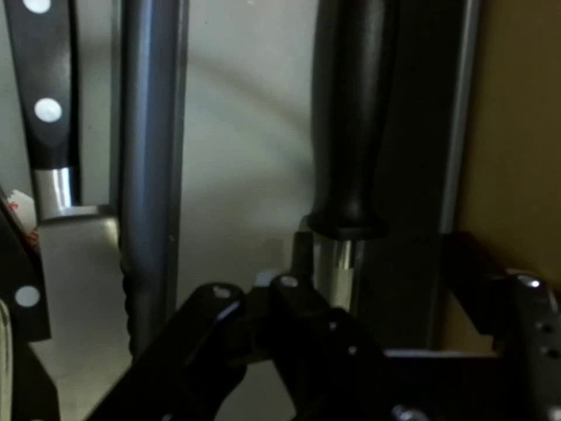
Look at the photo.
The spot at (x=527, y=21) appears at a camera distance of 13.7 centimetres.
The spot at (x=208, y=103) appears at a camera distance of 17.7 centimetres.
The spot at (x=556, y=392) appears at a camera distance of 7.2 centimetres.
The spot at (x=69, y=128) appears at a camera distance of 14.7 centimetres.
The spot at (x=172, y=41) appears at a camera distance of 15.4 centimetres.
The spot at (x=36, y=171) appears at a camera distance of 14.6 centimetres.
